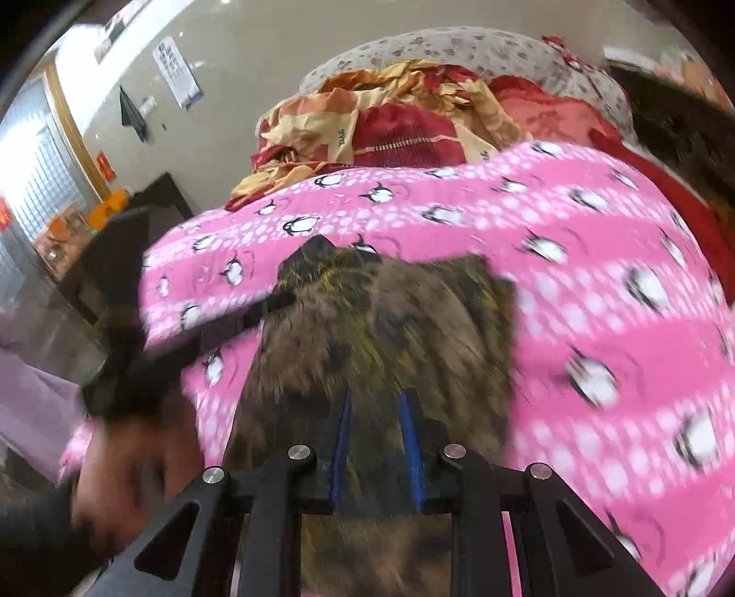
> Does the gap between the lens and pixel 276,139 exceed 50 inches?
no
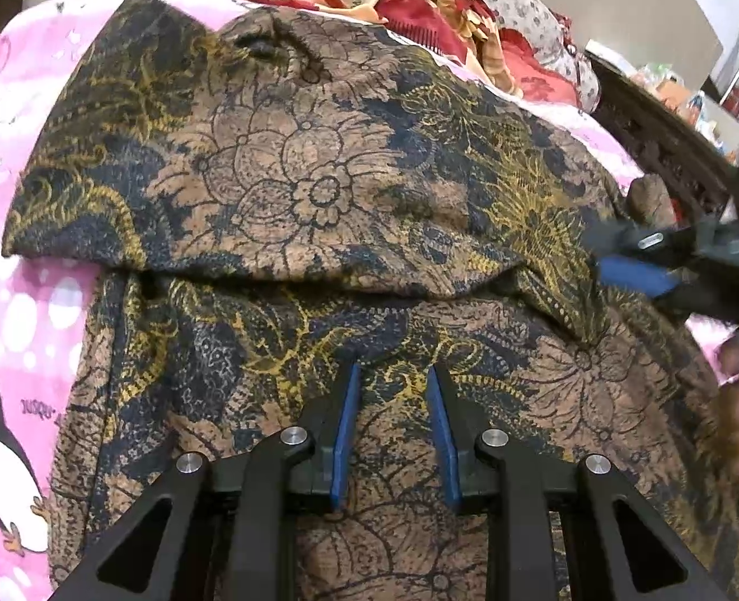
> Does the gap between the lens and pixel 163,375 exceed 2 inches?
yes
